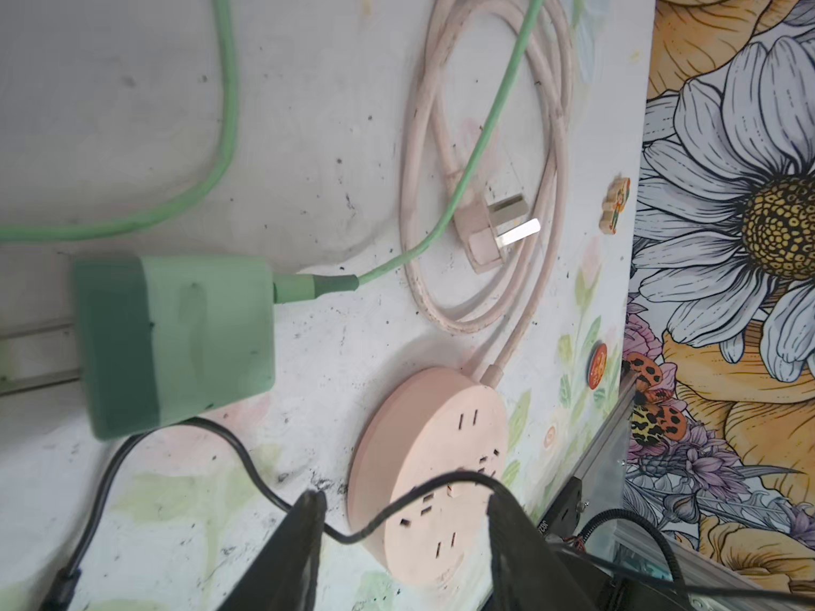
From the camera's view, which side of the teal cube-shaped two-prong plug @ (175, 317) should I push, left or right, to slide it away from the socket @ (439, 427)?
Right.

Counting objects from the left edge of the photo, would the teal cube-shaped two-prong plug @ (175, 317) be counted before the socket @ (439, 427)?
Yes.

Would a depth camera at this viewpoint give the teal cube-shaped two-prong plug @ (175, 317) a greater depth reading than the socket @ (439, 427)?
No.

